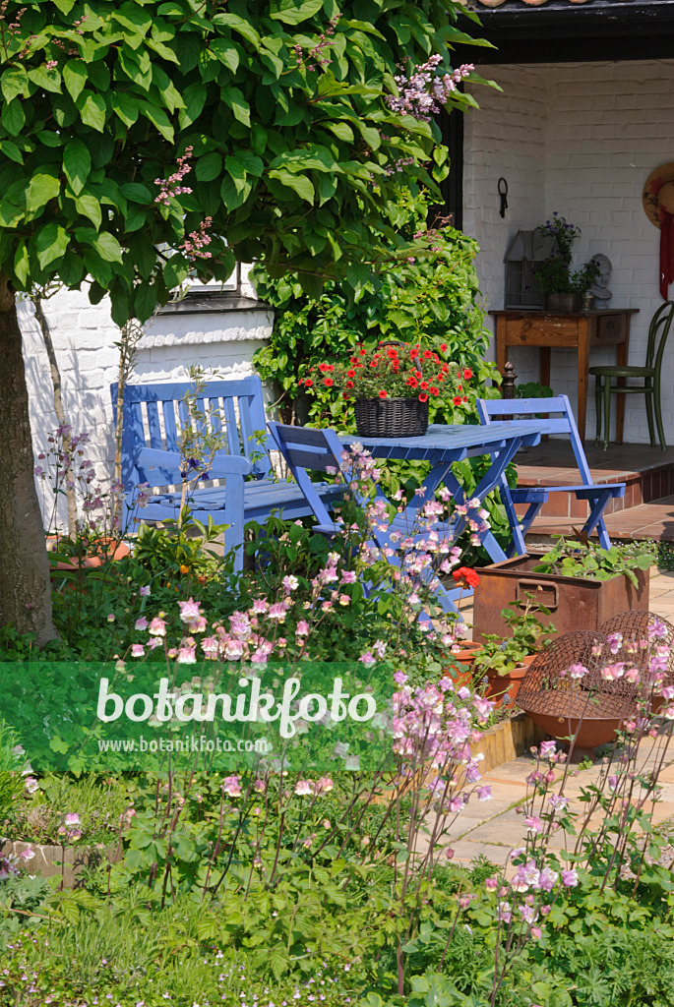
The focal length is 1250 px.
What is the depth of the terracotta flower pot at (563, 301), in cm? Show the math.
Edge pixels: (545, 303), (582, 303)
Actual size ~ 27.6 cm
Apparent size = 582 - 545 = 37 px
Distance = focal length * actual size / apparent size = 1250 * 27.6 / 37 = 932.4 cm
